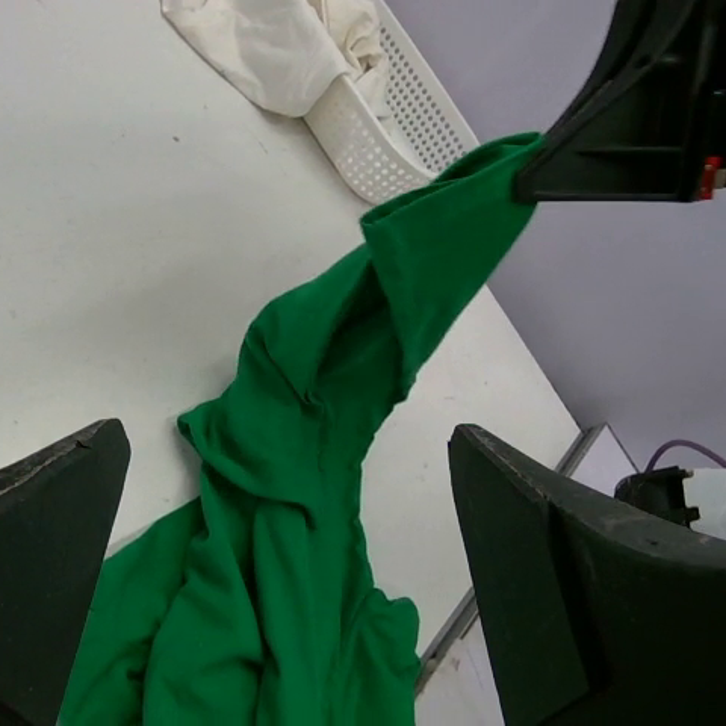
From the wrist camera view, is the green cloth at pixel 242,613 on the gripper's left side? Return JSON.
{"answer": true}
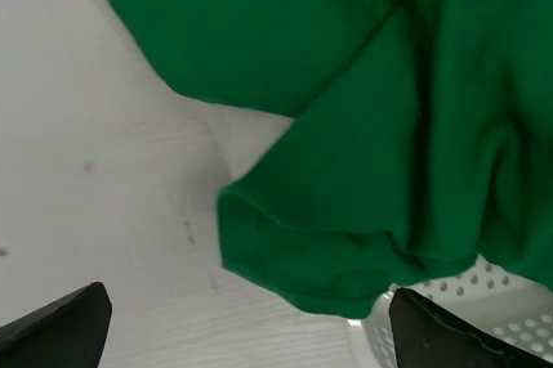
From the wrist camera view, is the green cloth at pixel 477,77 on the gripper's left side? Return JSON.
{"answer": false}
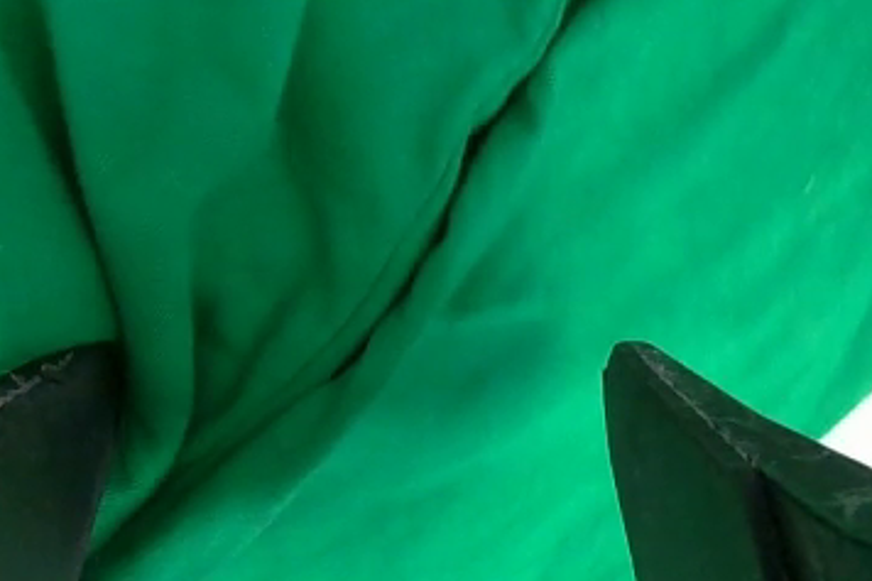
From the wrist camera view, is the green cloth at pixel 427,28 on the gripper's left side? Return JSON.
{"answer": false}
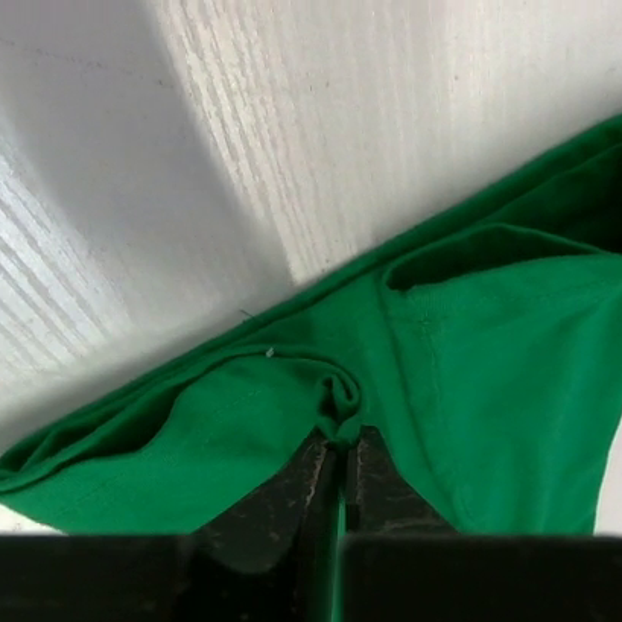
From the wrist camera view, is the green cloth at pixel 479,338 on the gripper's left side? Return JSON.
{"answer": false}
